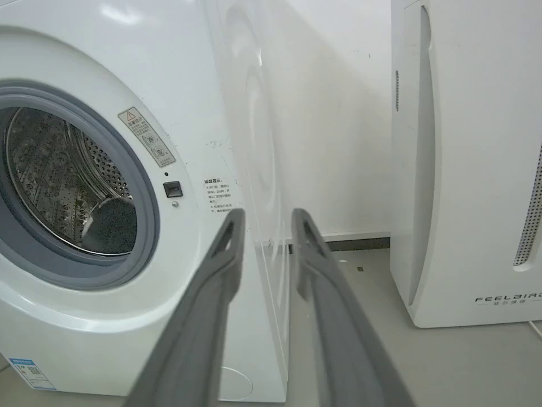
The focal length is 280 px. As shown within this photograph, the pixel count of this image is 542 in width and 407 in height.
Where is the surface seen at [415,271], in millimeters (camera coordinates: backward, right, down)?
(-624, 322, 152)

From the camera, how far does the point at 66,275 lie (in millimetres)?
474

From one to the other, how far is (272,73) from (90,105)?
0.554m

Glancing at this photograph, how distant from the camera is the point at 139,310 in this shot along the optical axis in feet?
1.585

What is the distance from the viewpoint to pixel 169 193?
0.379 m

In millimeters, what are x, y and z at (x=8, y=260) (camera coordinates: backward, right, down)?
(-464, -467, 101)

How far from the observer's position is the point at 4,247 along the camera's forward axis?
45.5cm

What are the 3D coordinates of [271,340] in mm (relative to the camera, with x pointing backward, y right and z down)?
(-461, 0, 228)

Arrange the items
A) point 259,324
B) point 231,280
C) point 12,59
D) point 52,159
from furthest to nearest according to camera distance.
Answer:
point 52,159
point 259,324
point 12,59
point 231,280

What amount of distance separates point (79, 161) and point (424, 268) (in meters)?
0.878

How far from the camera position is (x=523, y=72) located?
0.398 metres

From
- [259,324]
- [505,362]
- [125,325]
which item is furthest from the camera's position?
[505,362]

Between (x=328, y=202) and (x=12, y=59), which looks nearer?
(x=12, y=59)

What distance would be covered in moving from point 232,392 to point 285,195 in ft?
1.865

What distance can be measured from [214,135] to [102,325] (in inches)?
16.97

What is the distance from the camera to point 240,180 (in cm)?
34.4

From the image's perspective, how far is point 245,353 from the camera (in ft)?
1.574

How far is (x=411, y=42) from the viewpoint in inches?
18.38

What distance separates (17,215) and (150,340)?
0.347 metres

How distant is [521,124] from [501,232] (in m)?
0.197

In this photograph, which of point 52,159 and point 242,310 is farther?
point 52,159

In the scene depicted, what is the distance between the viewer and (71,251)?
54.1cm
